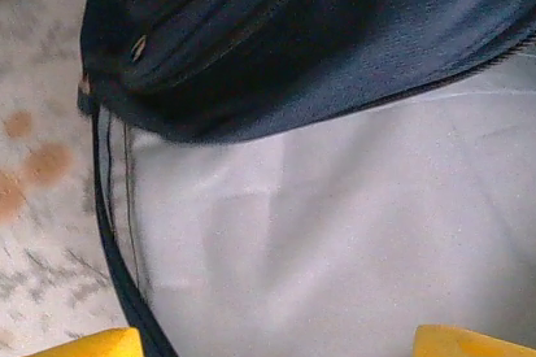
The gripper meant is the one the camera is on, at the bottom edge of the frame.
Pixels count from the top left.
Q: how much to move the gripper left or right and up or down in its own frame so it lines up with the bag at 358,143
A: right by 4.9 cm and down by 4.4 cm
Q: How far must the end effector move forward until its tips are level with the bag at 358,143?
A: 19.7 cm
